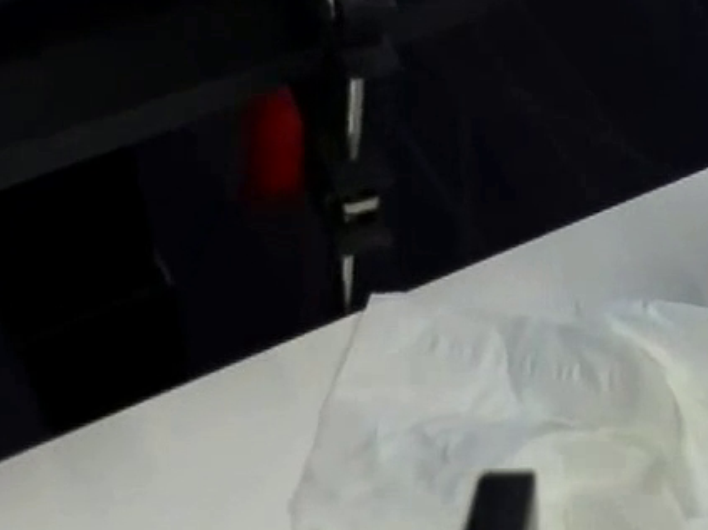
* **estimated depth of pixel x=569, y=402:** 515 millimetres
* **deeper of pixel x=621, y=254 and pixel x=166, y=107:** Pixel x=621, y=254
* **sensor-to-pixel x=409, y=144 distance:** 1610 millimetres
